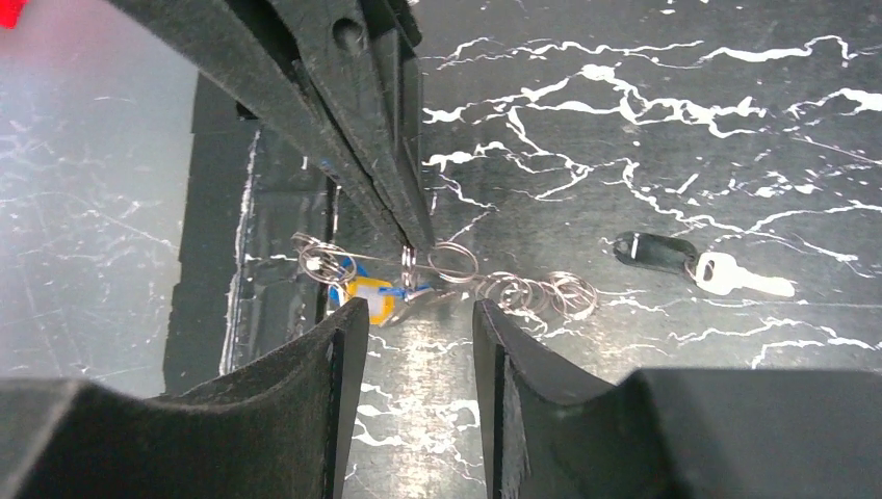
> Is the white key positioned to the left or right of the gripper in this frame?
right
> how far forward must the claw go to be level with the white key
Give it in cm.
7.9
